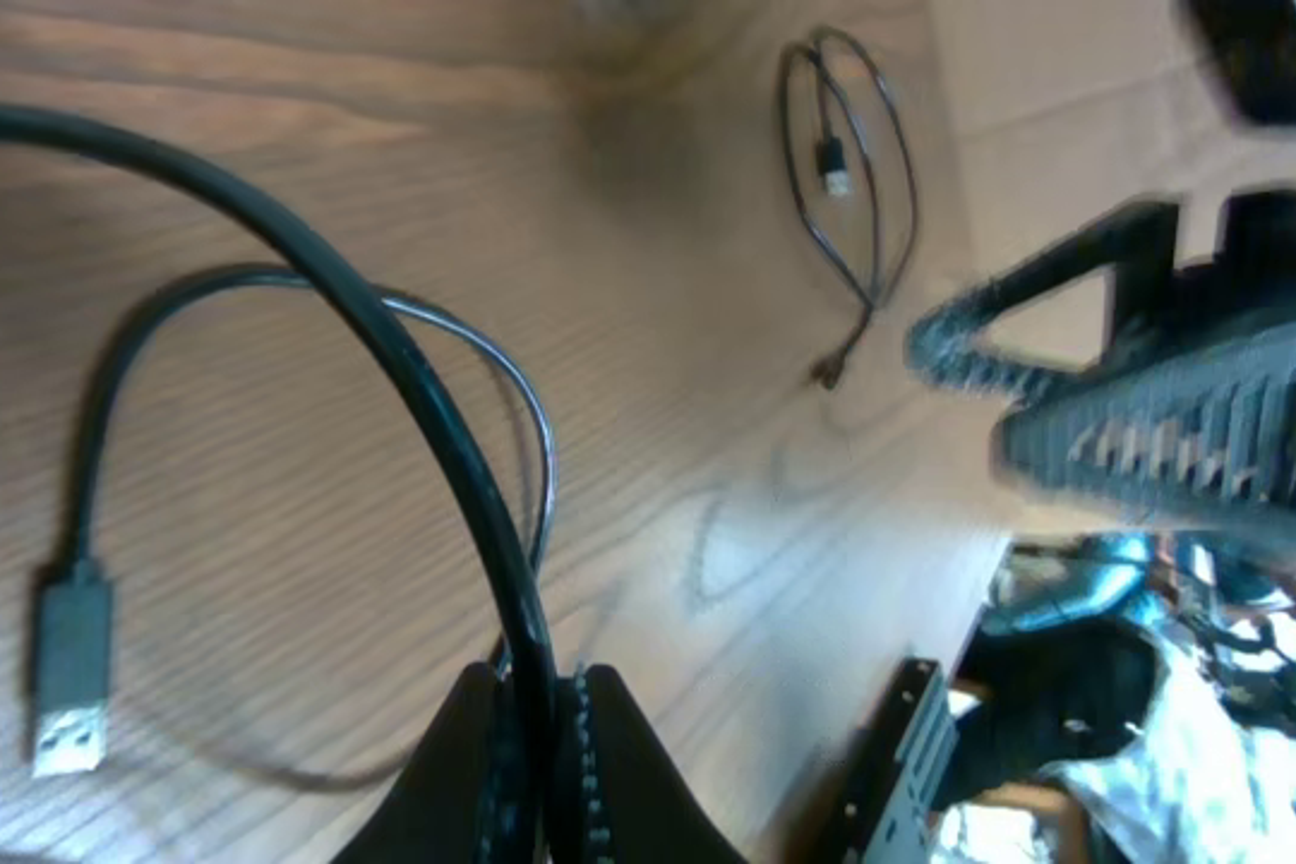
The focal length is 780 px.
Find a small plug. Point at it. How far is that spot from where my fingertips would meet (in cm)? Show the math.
Where the fingertips would meet: at (537, 709), depth ≈ 9.5 cm
Small plug: at (73, 632), depth ≈ 16.9 cm
Forward = object depth - fingertip depth = 16.9 - 9.5 = 7.4 cm
Right of the fingertips ≈ -10.2 cm
Down from the fingertips ≈ 1.0 cm
Straight-line distance = sqrt(forward^2 + right^2 + down^2) = sqrt(7.4^2 + (-10.2)^2 + 1.0^2) = 12.6 cm
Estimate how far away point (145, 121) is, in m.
0.190
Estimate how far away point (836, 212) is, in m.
0.505
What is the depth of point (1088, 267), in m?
0.222
